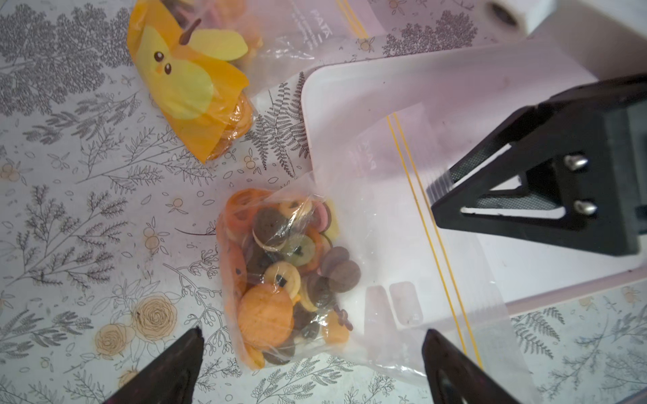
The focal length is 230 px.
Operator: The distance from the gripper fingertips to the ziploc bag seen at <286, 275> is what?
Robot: approx 77 millimeters
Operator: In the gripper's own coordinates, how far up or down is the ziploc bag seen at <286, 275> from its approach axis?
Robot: down: 29 millimeters
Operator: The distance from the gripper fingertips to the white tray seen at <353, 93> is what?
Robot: approx 225 millimeters
